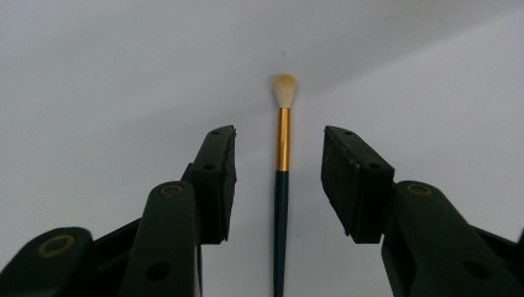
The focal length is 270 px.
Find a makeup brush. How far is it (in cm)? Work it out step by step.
Pixel: (284, 83)
Opposite edges: (284, 74), (284, 266)
Apparent size = 266 - 74 = 192 px
Physical size ≈ 11.2 cm
Depth = focal length × physical size / apparent size = 270 × 11.2 / 192 = 15.8 cm
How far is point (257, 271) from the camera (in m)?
0.161
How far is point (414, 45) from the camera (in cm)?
14.7
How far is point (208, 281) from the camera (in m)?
0.161
